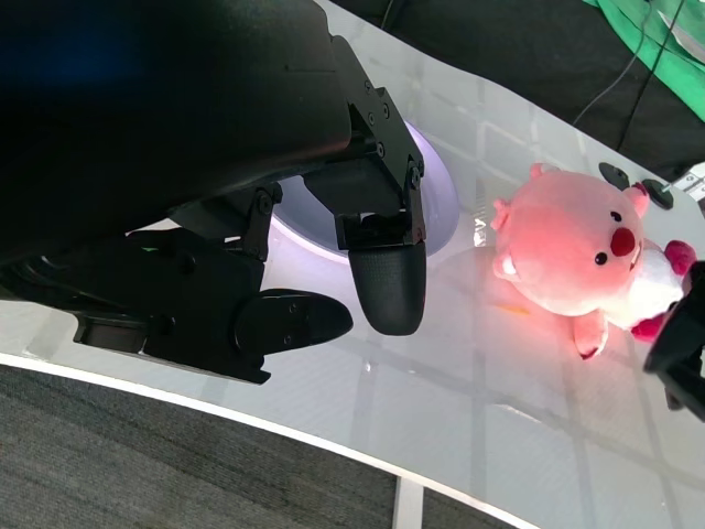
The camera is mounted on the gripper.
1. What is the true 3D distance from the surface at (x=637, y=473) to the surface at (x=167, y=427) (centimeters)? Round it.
Best guess: 75 cm.
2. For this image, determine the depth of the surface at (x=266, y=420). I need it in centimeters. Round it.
24 cm or so.
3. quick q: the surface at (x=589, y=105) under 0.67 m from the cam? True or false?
false
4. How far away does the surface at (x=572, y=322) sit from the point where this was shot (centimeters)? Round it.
Its depth is about 41 cm.
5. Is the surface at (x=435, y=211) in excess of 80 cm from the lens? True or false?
false
